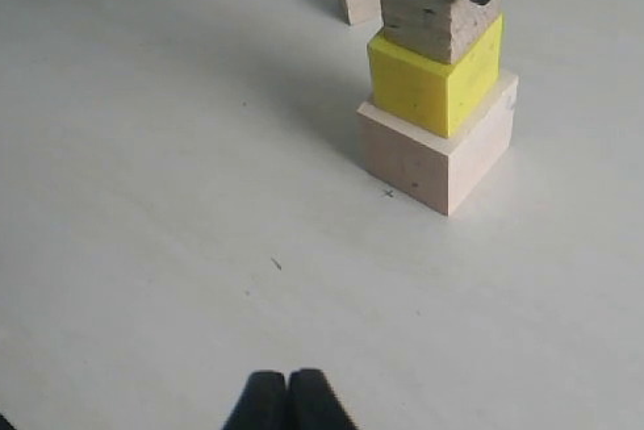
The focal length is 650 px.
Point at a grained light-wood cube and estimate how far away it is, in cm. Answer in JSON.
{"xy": [431, 168], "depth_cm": 45.7}
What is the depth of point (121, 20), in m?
0.690
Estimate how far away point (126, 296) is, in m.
0.526
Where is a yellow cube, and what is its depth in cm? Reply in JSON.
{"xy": [431, 94], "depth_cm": 40.9}
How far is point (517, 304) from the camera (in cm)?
45.2
